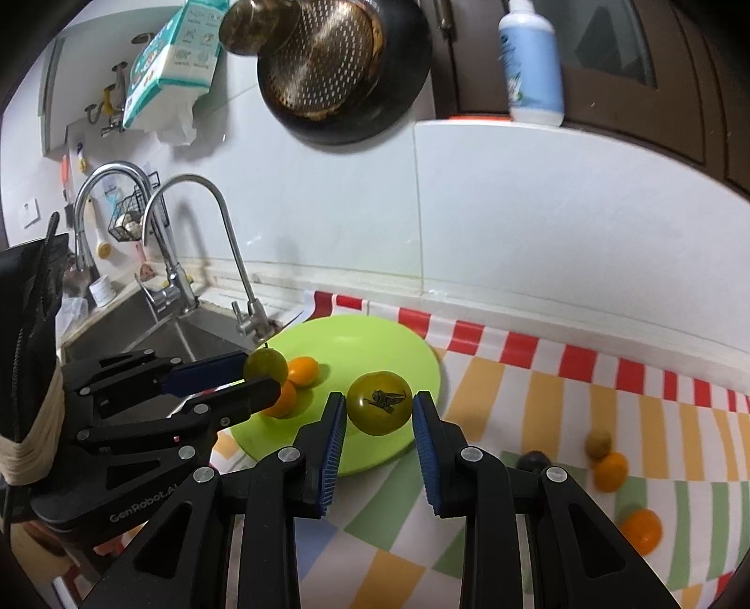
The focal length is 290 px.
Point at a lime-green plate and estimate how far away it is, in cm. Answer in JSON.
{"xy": [350, 347], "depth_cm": 33.4}
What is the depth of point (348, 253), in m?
0.376
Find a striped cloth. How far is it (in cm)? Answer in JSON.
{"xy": [519, 394], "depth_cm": 25.6}
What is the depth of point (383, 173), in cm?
29.1
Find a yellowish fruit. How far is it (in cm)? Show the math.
Pixel: (303, 368)
Opposite edges: (303, 356), (303, 387)
Size in pixels = 387 - 356 = 31 px
Physical size ≈ 3.1 cm
Distance from the camera = focal length · physical size / size in pixels = 290 · 3.1 / 31 = 29.0 cm
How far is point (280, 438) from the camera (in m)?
0.233
